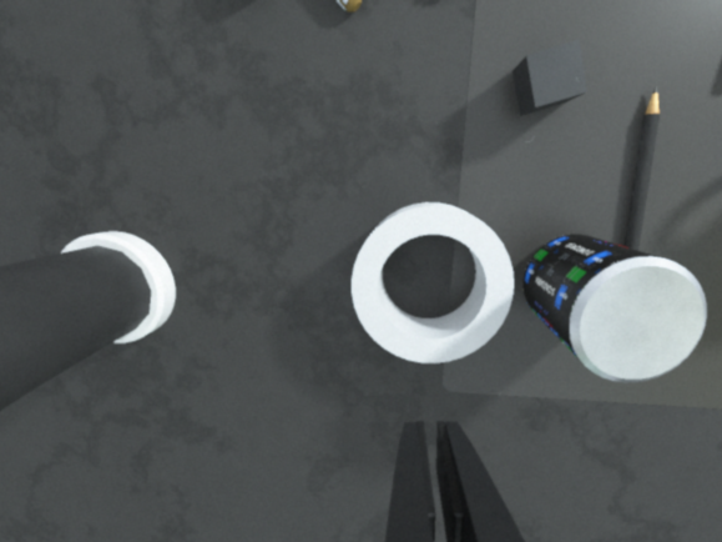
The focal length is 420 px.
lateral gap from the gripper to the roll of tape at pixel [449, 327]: Right: 0.033 meters.
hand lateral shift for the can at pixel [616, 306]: Right: 0.112 meters.
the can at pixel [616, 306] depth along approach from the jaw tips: 0.121 meters.
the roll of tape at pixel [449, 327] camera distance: 0.322 meters.
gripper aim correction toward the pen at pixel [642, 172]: Right: 0.171 meters, up: 0.070 meters.
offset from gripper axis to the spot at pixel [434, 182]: Right: 0.022 meters, up: 0.062 meters.
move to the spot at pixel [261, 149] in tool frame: Left: 0.111 meters, up: 0.087 meters, forward: 0.241 meters.
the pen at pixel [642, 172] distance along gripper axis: 0.221 meters.
